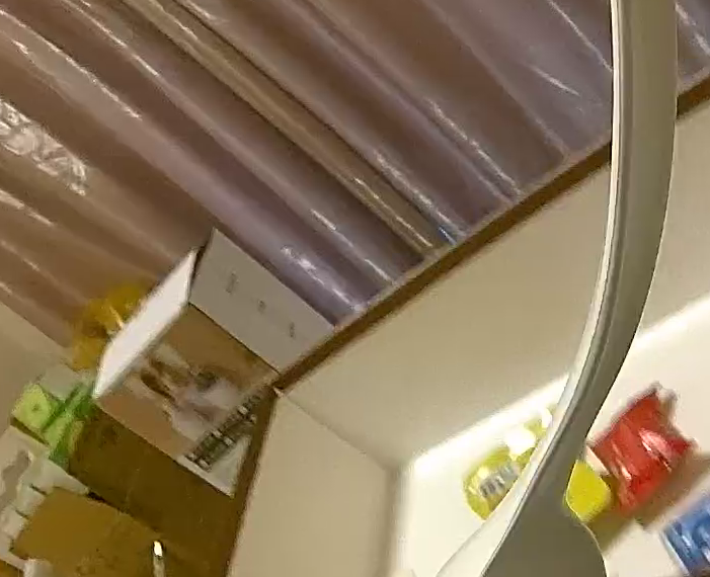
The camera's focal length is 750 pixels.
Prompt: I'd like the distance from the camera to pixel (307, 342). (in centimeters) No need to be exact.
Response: 62 cm

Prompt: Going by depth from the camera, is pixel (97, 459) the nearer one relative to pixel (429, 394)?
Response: nope

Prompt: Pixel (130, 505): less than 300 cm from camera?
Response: yep

